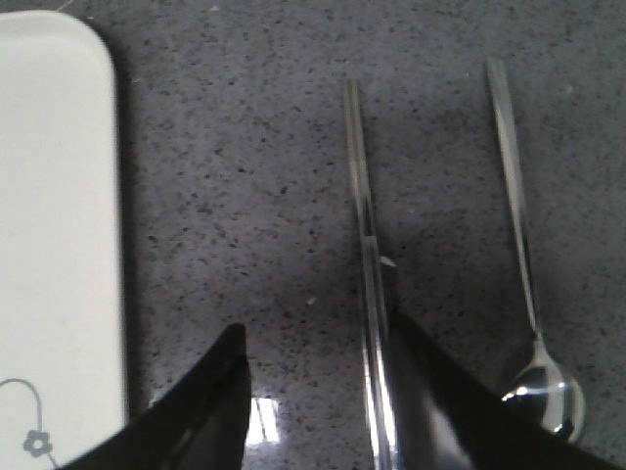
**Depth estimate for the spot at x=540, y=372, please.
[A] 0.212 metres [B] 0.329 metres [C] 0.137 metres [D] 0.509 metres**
A

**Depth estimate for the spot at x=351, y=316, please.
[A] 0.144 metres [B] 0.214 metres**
B

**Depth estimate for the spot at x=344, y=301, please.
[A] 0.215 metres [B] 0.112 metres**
A

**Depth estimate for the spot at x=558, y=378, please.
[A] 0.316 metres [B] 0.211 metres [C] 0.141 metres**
B

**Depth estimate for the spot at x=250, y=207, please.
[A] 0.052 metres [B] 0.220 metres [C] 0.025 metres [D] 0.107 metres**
B

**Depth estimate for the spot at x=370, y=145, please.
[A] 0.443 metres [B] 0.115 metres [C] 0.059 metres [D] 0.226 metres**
D

